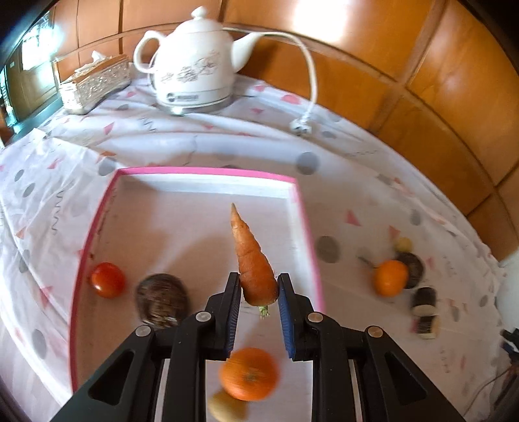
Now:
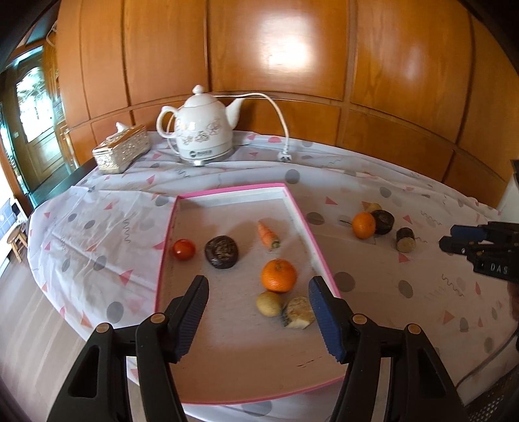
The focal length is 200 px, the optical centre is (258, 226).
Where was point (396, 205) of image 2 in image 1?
[422, 239]
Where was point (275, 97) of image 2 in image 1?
[307, 46]
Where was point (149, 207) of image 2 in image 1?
[90, 176]
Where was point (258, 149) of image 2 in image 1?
[265, 106]
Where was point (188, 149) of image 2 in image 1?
[166, 90]
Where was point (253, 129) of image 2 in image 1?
[265, 77]
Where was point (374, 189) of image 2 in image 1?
[404, 209]
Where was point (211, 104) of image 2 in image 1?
[211, 33]
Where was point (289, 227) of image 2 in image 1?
[285, 261]
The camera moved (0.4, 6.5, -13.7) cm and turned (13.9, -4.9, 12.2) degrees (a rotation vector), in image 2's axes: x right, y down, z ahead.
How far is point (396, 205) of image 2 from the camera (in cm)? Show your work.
Same point in image 1: (422, 239)
Lens distortion: too large to triangulate
Estimated depth ≈ 36.5 cm
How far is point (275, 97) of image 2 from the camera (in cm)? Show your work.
Same point in image 1: (307, 46)
Lens distortion: too large to triangulate
Estimated depth ≈ 46.3 cm
